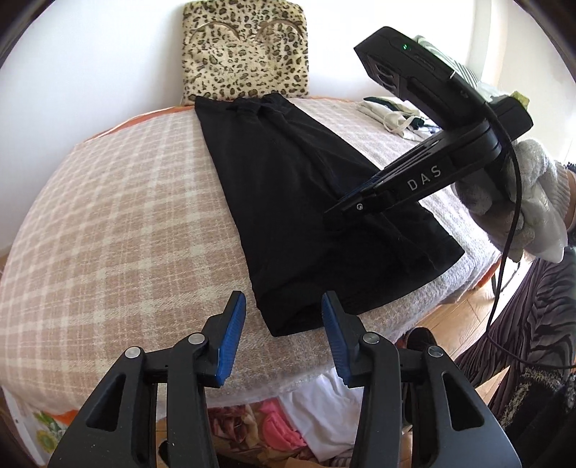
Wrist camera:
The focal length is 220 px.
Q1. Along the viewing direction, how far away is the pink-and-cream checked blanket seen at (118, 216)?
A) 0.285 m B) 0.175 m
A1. B

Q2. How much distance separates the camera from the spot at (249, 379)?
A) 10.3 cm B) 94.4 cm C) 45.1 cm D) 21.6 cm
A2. A

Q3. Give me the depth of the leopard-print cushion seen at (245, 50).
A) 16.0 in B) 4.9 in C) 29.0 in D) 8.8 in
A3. A

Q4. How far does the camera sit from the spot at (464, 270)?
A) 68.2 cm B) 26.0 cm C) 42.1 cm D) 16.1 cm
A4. D

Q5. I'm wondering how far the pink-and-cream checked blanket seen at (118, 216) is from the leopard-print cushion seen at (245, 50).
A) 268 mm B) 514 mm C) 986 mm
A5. B

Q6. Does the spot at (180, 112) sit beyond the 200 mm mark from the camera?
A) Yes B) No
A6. A

